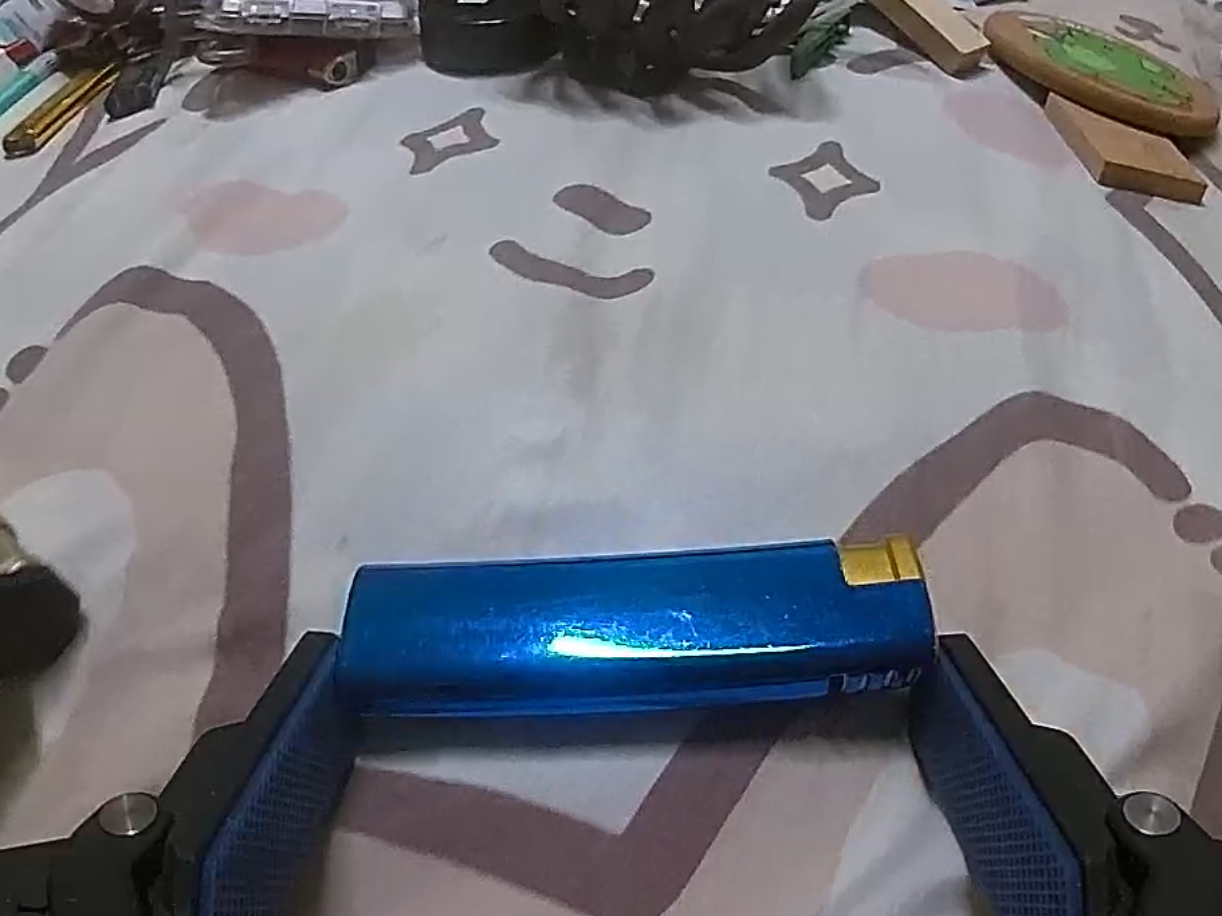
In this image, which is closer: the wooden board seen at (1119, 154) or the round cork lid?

the wooden board

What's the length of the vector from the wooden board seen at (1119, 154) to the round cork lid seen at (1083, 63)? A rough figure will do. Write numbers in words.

six centimetres

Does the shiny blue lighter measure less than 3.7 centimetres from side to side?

yep

